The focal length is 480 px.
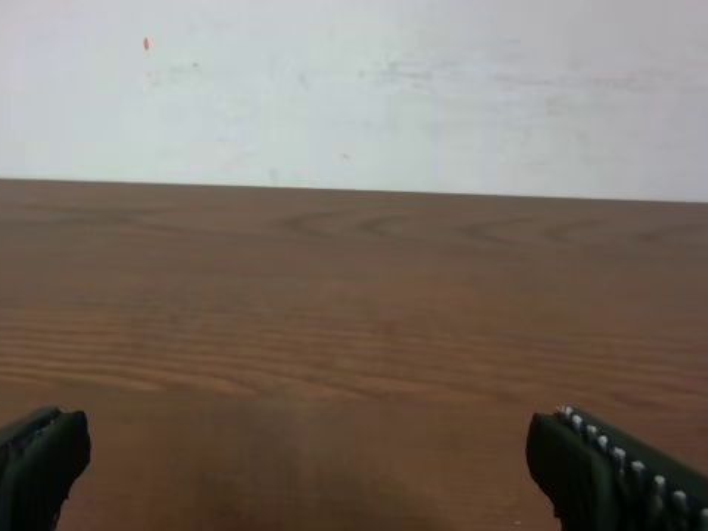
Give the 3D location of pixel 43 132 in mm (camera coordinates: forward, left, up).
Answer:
(556, 382, 165)

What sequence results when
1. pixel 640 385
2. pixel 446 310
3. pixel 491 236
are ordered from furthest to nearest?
pixel 491 236
pixel 446 310
pixel 640 385

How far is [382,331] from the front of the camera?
15.11 inches

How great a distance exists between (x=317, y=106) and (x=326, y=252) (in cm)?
19.3

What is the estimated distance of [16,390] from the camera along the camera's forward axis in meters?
0.297

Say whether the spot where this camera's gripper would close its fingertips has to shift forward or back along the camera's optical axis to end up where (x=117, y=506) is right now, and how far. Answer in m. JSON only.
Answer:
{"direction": "forward", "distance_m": 0.146}

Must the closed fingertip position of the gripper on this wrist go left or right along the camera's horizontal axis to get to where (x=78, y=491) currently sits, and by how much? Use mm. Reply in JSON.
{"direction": "left", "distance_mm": 139}

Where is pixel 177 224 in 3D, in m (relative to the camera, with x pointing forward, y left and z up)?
(0.509, 0.193, 0.044)

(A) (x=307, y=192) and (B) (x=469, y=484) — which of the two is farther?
(A) (x=307, y=192)

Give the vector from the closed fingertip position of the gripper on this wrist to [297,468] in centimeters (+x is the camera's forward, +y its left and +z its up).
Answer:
(17.7, 2.3, -8.2)

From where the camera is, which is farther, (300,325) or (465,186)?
(465,186)

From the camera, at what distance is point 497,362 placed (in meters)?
0.364

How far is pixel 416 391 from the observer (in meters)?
0.331

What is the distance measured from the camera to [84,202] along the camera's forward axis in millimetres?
538

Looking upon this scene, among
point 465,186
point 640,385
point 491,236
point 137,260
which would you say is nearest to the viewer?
point 640,385

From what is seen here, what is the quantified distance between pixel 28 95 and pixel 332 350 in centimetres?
48.8

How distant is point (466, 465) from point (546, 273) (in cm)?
25.0

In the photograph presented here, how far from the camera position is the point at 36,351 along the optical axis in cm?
32.9

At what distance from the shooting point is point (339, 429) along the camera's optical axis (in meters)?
0.298

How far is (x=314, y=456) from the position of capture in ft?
0.919

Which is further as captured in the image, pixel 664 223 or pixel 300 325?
pixel 664 223

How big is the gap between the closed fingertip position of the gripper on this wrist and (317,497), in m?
0.188

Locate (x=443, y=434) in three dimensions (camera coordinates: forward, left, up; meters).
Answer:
(0.303, -0.055, -0.105)

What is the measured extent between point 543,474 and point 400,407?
0.727ft

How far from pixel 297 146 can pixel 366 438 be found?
0.391 meters

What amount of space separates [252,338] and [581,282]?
1.023 feet

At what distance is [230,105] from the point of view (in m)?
0.555
